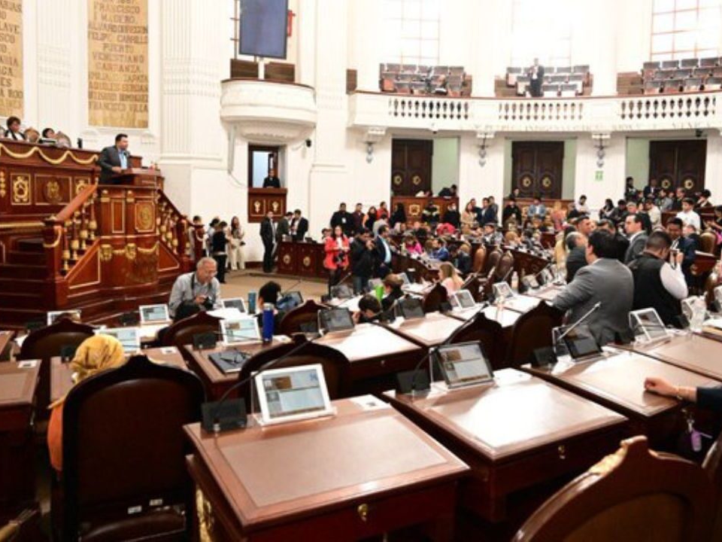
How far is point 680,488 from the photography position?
4.64 feet

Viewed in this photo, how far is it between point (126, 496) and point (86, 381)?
20.5 inches

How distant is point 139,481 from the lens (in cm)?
275

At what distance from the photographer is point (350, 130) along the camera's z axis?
57.7 ft

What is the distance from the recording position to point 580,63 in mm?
17952

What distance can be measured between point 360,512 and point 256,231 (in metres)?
14.8

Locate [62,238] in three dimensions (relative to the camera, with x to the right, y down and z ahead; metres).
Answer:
(-3.43, -0.38, 7.77)

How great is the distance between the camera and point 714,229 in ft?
37.1

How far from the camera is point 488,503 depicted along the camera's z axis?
6.92 ft

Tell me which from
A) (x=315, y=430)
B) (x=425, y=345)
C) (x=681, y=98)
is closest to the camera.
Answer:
(x=315, y=430)

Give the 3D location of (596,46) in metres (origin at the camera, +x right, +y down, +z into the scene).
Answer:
(6.31, -6.03, 17.66)

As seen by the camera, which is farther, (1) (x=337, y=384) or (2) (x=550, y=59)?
(2) (x=550, y=59)

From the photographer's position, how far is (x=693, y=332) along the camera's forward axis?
12.9ft

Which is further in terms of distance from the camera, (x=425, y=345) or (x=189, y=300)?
(x=189, y=300)

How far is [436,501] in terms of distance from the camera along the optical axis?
1959 millimetres

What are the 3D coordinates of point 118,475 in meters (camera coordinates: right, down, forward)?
(-0.97, 0.82, 2.71)

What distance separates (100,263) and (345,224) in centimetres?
724

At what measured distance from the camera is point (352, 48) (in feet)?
58.2

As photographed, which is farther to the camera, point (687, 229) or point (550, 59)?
point (550, 59)

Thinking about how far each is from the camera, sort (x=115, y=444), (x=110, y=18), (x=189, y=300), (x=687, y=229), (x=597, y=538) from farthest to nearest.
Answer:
(x=110, y=18)
(x=687, y=229)
(x=189, y=300)
(x=115, y=444)
(x=597, y=538)

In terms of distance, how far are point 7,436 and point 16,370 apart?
1.47 feet

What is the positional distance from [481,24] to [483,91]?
1.84 m

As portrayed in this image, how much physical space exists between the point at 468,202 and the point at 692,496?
51.7 ft
